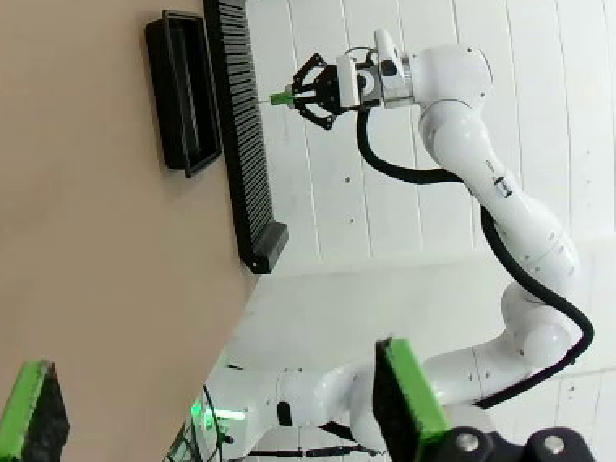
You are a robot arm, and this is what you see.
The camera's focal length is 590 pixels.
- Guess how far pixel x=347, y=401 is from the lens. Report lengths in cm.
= 107.3
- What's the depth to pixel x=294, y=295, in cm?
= 222.9
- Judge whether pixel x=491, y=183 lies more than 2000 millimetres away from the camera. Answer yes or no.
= no
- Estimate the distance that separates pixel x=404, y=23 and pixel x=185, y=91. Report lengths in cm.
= 139.8
